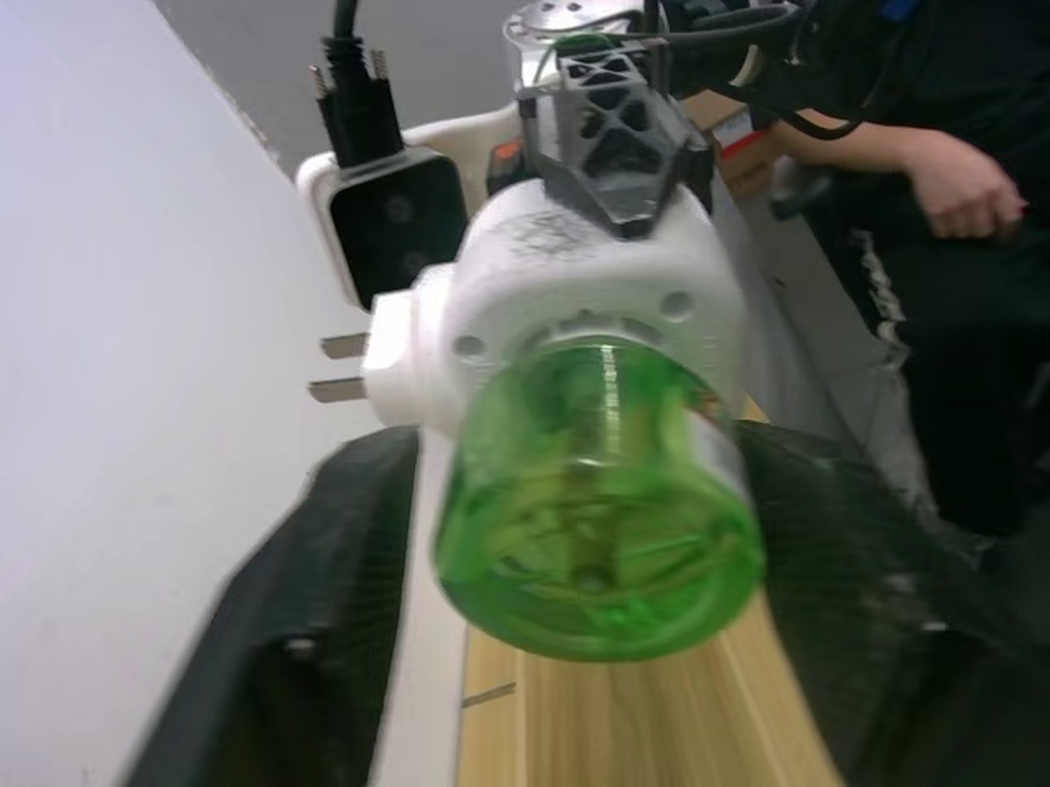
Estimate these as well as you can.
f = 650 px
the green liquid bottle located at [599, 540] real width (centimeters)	3.6
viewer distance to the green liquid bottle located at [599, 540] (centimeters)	7.8
